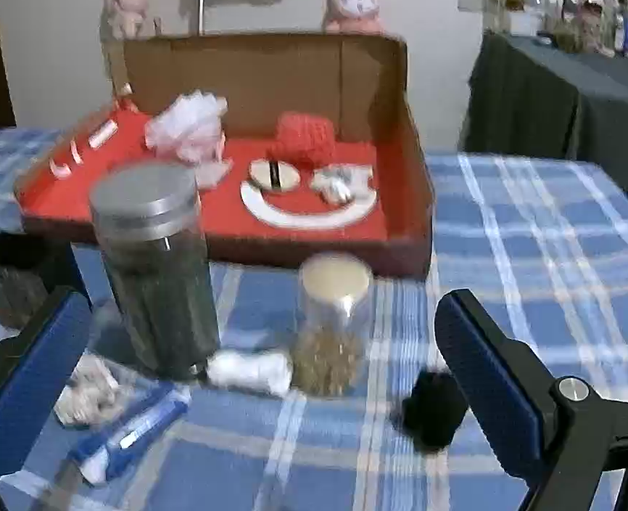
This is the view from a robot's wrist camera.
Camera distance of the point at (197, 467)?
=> 220 millimeters
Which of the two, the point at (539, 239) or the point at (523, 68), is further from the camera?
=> the point at (523, 68)
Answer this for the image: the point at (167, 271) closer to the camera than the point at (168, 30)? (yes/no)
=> yes
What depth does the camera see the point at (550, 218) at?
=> 412 millimeters
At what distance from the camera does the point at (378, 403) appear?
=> 259 millimeters
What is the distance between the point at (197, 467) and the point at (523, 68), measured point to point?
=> 1083 millimeters
